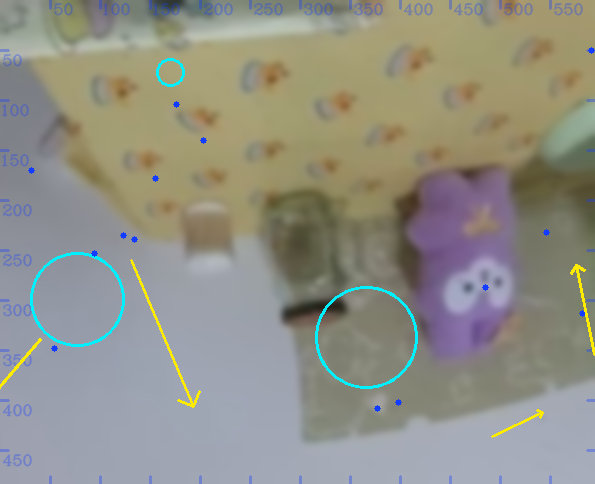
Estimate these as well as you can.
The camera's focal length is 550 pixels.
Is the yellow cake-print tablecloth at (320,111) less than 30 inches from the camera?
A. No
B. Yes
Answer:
B. Yes
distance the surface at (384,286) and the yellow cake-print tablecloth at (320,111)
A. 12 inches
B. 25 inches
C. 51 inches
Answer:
A. 12 inches
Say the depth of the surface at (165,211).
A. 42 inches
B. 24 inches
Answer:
B. 24 inches
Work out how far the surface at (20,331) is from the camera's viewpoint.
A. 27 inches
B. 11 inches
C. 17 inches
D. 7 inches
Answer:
A. 27 inches
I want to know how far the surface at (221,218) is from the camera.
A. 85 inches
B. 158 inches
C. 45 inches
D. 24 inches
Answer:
D. 24 inches
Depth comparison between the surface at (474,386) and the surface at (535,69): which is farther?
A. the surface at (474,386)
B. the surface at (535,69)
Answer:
A. the surface at (474,386)
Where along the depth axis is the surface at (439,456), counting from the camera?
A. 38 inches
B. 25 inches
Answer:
B. 25 inches
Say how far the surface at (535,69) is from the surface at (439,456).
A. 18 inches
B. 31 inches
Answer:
A. 18 inches
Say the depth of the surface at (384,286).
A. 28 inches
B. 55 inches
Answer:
A. 28 inches
